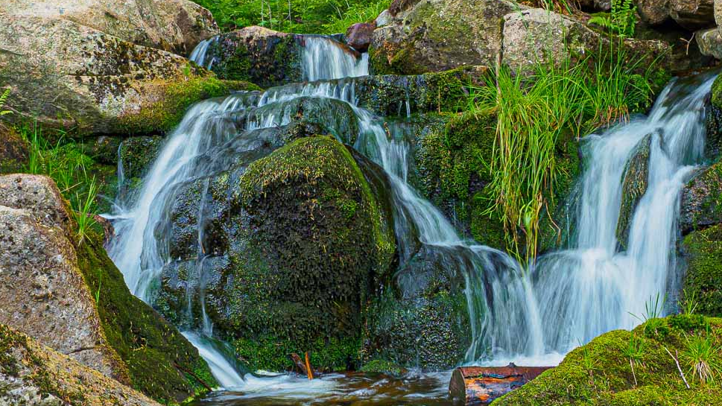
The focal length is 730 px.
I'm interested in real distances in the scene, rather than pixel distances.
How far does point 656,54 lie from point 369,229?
13.4 ft

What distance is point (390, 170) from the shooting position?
22.6ft

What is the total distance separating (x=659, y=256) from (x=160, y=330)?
11.9 feet

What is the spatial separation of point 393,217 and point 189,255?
1660 mm

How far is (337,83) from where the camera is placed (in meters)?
8.05

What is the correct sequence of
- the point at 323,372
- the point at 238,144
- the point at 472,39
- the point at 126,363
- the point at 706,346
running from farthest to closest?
the point at 472,39 > the point at 238,144 > the point at 323,372 > the point at 126,363 > the point at 706,346

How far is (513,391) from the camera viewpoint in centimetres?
337

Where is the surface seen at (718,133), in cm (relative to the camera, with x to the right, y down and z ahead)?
(304, -59, 604)

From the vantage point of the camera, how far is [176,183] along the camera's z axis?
6666mm

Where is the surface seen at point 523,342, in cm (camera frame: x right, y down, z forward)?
(124, 105, 556)

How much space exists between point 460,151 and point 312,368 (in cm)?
238

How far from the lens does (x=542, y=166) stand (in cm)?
617

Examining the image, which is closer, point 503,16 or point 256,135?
point 256,135

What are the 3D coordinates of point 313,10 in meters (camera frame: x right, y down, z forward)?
(-0.91, -3.75, 14.19)

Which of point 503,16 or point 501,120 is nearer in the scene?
point 501,120

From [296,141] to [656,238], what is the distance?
2919 millimetres

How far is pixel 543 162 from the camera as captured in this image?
6.17 metres

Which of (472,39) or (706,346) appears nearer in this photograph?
(706,346)

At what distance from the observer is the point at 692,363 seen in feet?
11.0

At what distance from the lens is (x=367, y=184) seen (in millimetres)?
5971

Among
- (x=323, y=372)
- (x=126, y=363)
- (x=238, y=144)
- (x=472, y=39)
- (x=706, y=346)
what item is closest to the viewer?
(x=706, y=346)

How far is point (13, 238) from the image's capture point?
402 centimetres

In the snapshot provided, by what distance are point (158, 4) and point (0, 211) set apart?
7.57m
